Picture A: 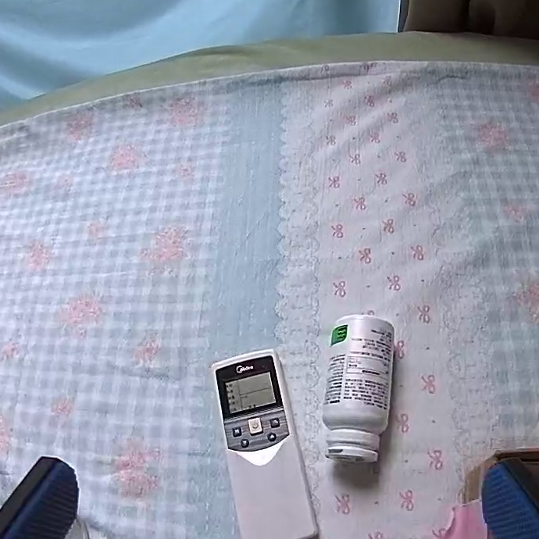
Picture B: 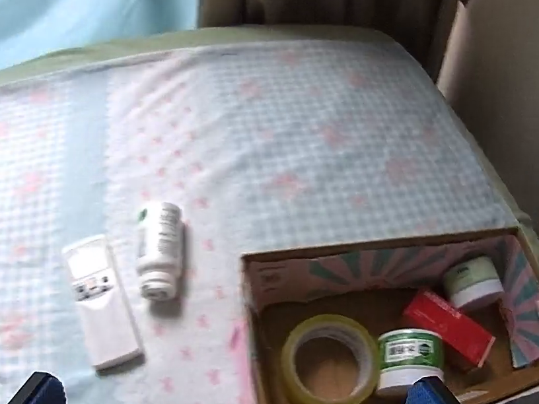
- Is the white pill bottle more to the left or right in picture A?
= right
